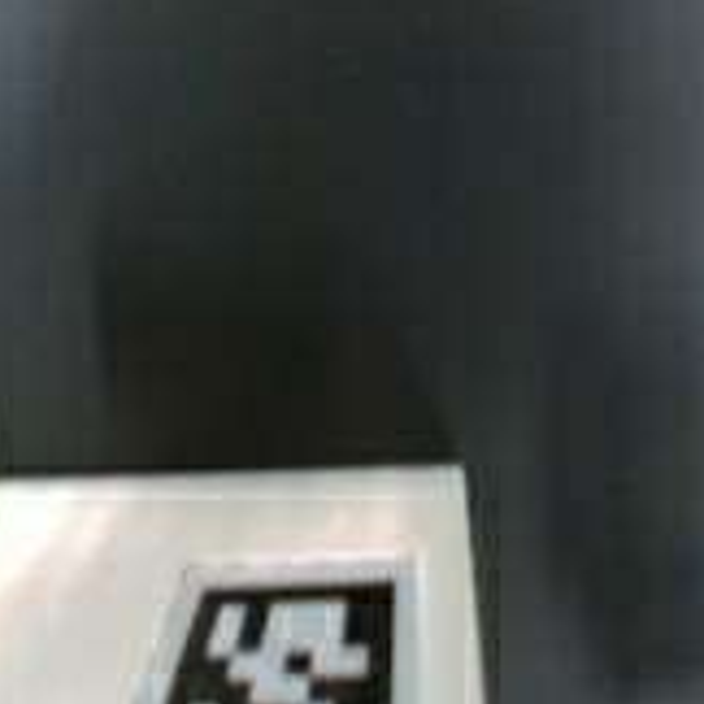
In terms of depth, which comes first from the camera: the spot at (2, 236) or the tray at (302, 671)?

the tray at (302, 671)

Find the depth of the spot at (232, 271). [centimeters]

8.2cm

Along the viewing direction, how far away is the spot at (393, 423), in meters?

0.083m

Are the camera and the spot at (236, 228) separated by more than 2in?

yes

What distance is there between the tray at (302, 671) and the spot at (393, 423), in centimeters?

2.8cm

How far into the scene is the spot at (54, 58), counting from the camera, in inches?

3.2in

